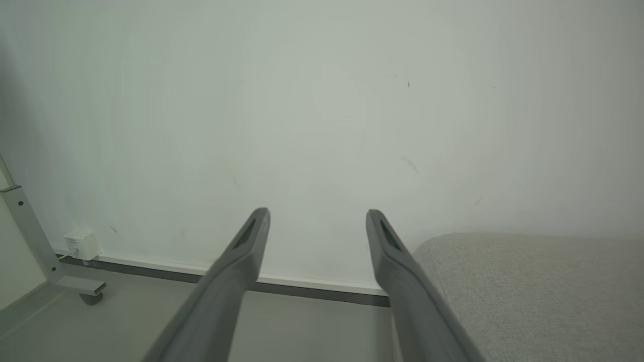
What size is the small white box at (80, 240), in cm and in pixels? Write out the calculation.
True size ≈ 11.4 cm
Opposite edges: (76, 229), (88, 260)
Size in pixels = √((88 − 76)² + (260 − 229)²) = 33 px
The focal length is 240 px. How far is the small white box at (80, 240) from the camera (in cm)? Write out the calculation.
Depth = focal length × true size ÷ size in pixels = 240 × 11.4 ÷ 33 = 82.9 cm
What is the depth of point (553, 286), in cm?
29.6
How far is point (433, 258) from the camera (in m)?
0.42
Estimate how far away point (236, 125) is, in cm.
58.1
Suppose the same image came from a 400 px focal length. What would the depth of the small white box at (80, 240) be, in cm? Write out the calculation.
Depth = focal length × true size ÷ size in pixels = 400 × 11.4 ÷ 33 = 138.2 cm
